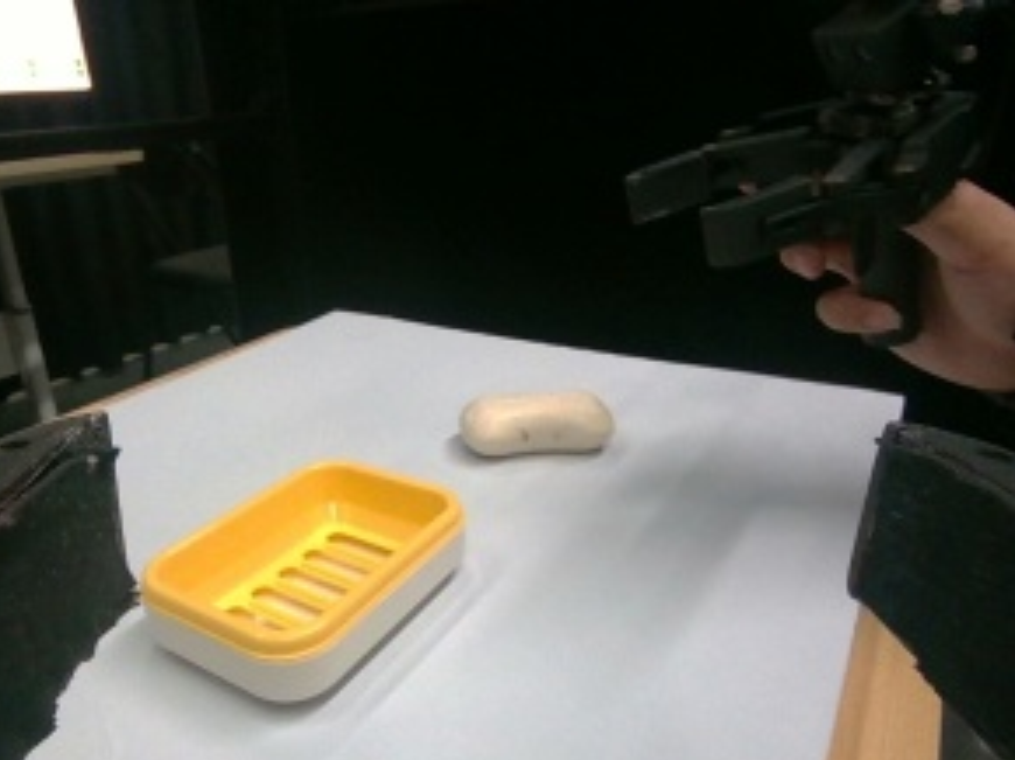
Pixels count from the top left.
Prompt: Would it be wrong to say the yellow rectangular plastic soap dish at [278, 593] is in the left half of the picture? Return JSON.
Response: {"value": "no"}

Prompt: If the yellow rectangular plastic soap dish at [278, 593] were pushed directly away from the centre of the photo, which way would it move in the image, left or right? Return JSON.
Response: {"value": "left"}

